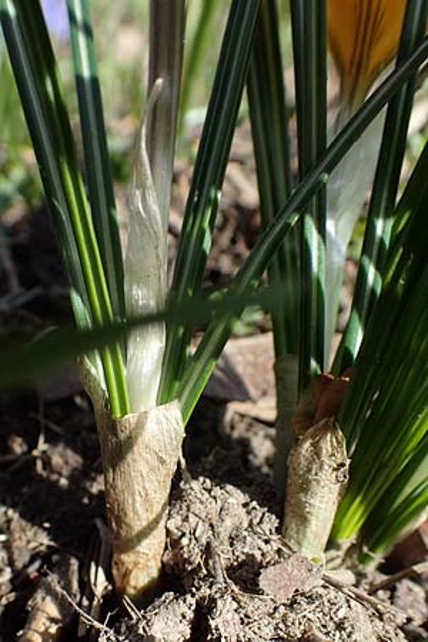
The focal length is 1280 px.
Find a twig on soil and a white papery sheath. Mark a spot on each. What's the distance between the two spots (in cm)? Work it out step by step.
Twig on soil: at (363, 597), depth ≈ 17.2 cm
White papery sheath: at (144, 277), depth ≈ 16.2 cm
Difference in the image plane ≈ 5.1 cm
Depth difference = 17.2 - 16.2 = 1.0 cm
Distance = √(difference in the image plane² + depth difference²) = √(5.1² + 1.0²) = 5.2 cm
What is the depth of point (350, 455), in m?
0.171
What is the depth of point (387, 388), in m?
0.162
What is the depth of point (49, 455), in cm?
21.5
